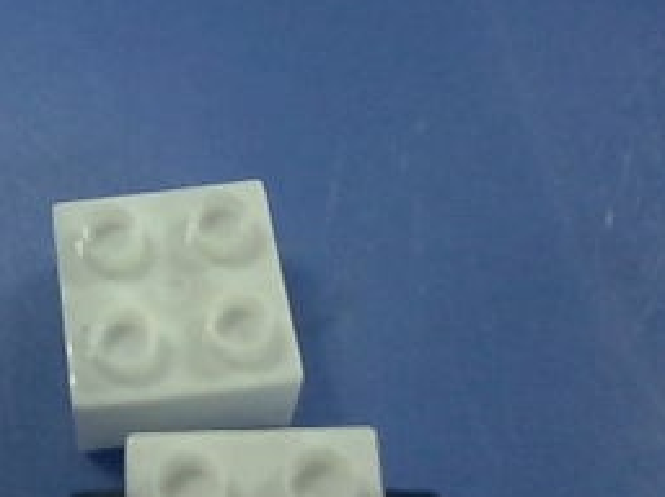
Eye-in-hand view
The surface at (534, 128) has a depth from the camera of 0.215 m.
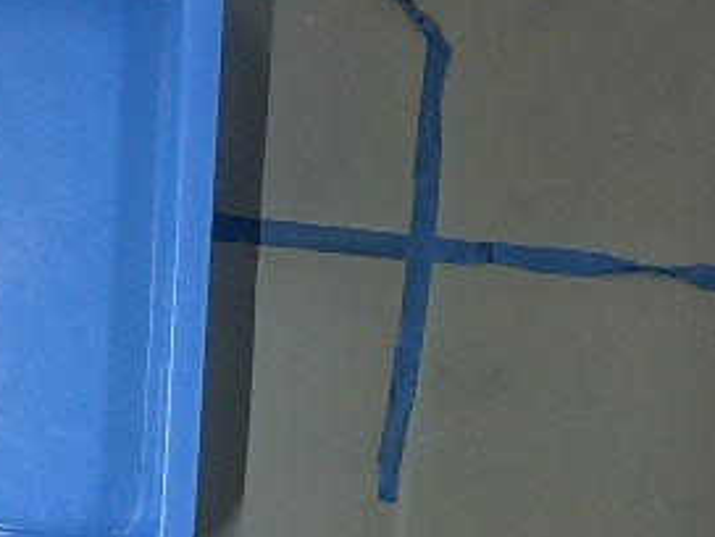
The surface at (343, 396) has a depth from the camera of 0.478 m.
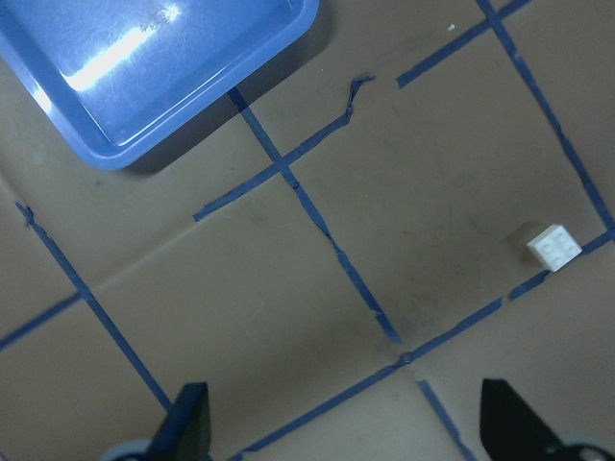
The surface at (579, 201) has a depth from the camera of 0.433 m.
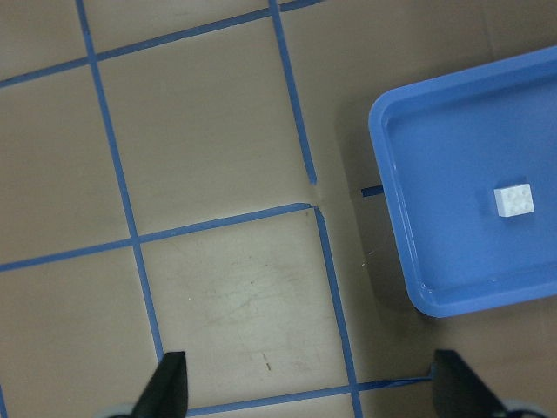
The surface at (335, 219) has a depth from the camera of 0.500 m.
